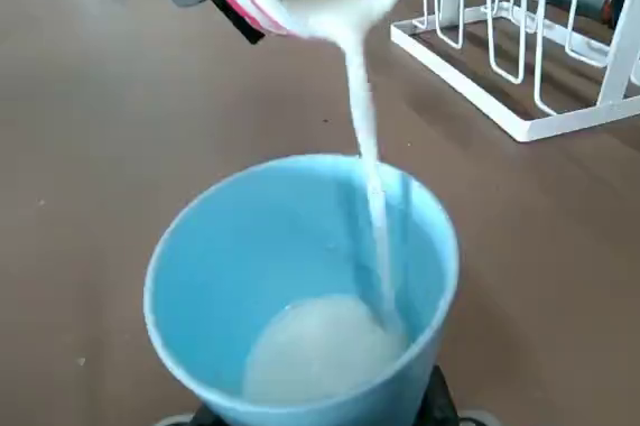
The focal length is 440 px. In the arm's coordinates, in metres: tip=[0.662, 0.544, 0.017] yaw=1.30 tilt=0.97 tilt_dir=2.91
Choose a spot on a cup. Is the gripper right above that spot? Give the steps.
Cup: at (230, 284)
Where the gripper would land: (336, 380)
Error right in the image ≈ -0.028 m
Error up in the image ≈ 0.008 m
Image right, in the arm's axes = (cos(yaw), sin(yaw)) = (cos(1.30), sin(1.30)) = (0.267, 0.964)
Image up, in the arm's axes = (-sin(yaw), cos(yaw)) = (-0.964, 0.267)
Move = error right × image right + error up × image up = -0.028 × (0.267, 0.964) + 0.008 × (-0.964, 0.267) = (-0.015, -0.025) m
Goal = tip + move = (0.662, 0.544) + (-0.015, -0.025) = (0.647, 0.519) m
Distance to move = √((-0.015)² + (-0.025)²) = 0.029 m
Lined up (within 0.02 m)? 0.029 ≥ 0.02, so no
